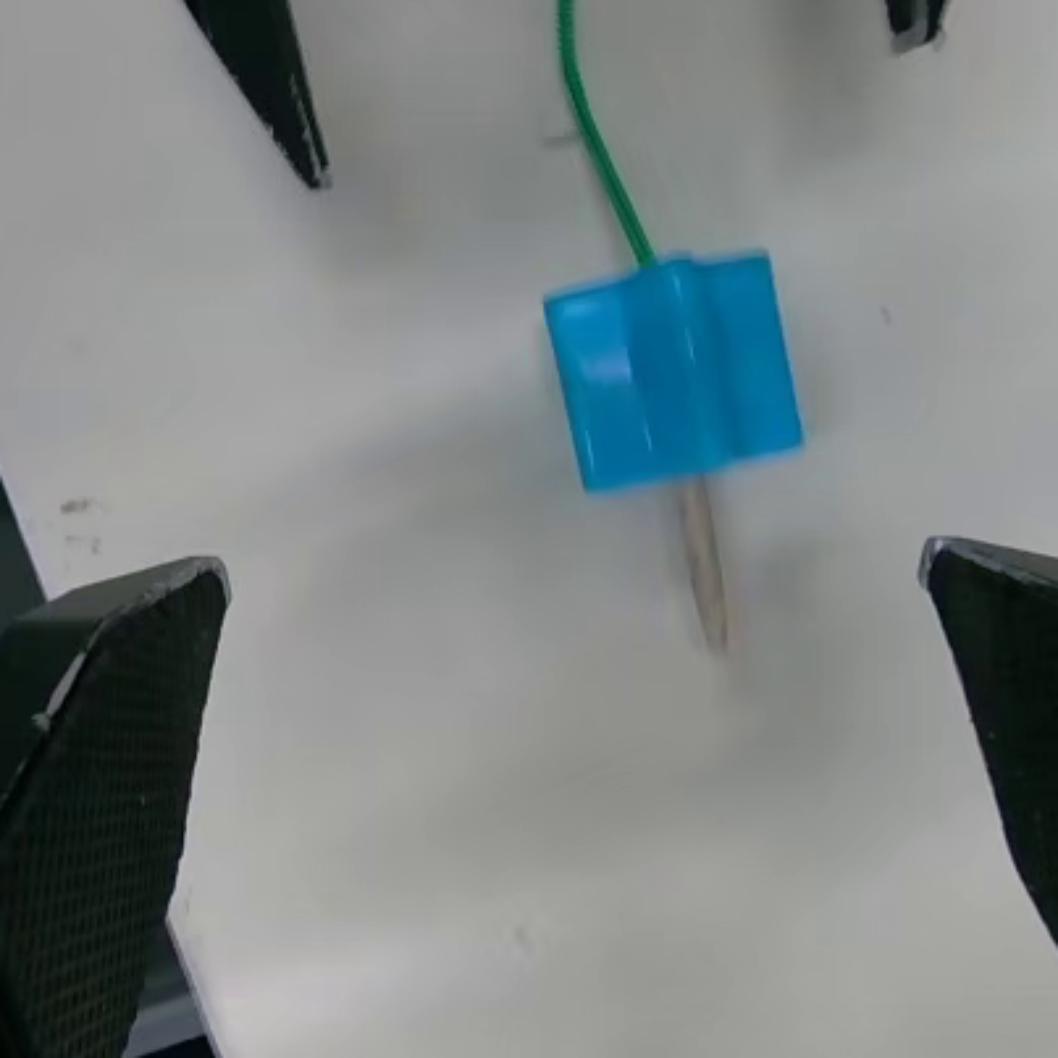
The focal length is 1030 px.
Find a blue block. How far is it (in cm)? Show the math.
Position in the image: (670, 350)
Opposite edges: (564, 392), (783, 346)
Size in pixels = √((783 - 564)² + (392 - 346)²) = 224 px
Physical size ≈ 3.1 cm
Depth = focal length · physical size / size in pixels = 1030 · 3.1 / 224 = 14.3 cm
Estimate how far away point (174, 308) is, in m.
0.162
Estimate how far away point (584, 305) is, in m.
0.144
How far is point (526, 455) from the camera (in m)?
0.162
